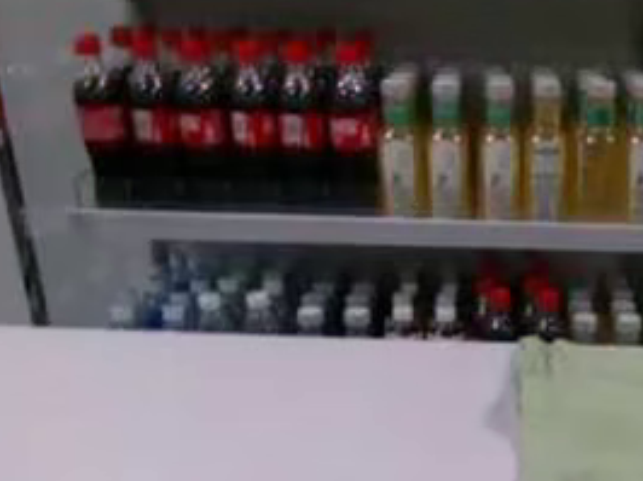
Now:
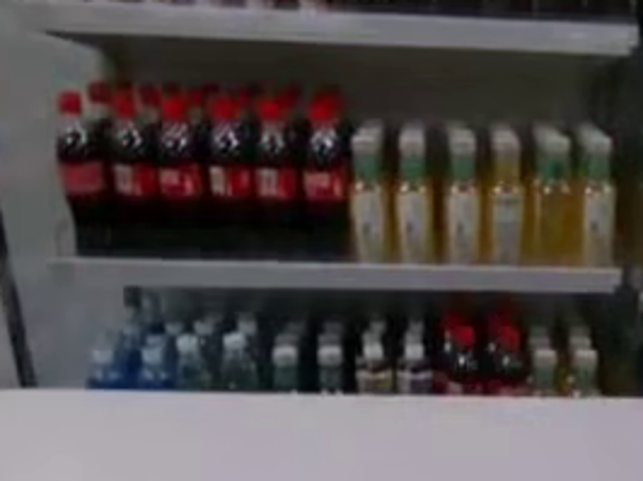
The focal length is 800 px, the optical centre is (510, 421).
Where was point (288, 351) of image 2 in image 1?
[314, 311]
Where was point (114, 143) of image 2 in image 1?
[134, 88]
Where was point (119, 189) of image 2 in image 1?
[138, 136]
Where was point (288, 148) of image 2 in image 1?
[314, 93]
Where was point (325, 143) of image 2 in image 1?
[353, 88]
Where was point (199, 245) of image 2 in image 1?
[222, 196]
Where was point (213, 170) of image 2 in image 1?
[236, 116]
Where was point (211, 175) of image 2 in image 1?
[233, 121]
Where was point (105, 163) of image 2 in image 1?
[124, 108]
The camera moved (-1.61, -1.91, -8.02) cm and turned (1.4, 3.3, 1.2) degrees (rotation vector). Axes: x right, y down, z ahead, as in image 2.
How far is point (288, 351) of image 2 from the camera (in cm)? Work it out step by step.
In image 1: (314, 311)
Lens distortion: small
Corrected for the turn = (314, 311) rotated by (-1.4, -3.3, -1.2) degrees = (263, 334)
Parallax in x = 263 - 288 = -25 px
Pixels from centre = 263 - 510 = -247 px
Depth = (focal length * move right - pixels from centre * move ahead) / parallax = (800 * (-1.61) - (-247) * (-8.02)) / (-25) = (-1288 - 1980.94) / (-25) = -3268.94 / (-25) = 130.8 cm
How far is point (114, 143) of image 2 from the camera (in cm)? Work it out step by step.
In image 1: (134, 88)
Lens distortion: small
Corrected for the turn = (134, 88) rotated by (-1.4, -3.3, -1.2) degrees = (73, 110)
Parallax in x = 73 - 114 = -41 px
Pixels from centre = 73 - 510 = -437 px
Depth = (focal length * move right - pixels from centre * move ahead) / parallax = (800 * (-1.61) - (-437) * (-8.02)) / (-41) = (-1288 - 3504.74) / (-41) = -4792.74 / (-41) = 116.9 cm
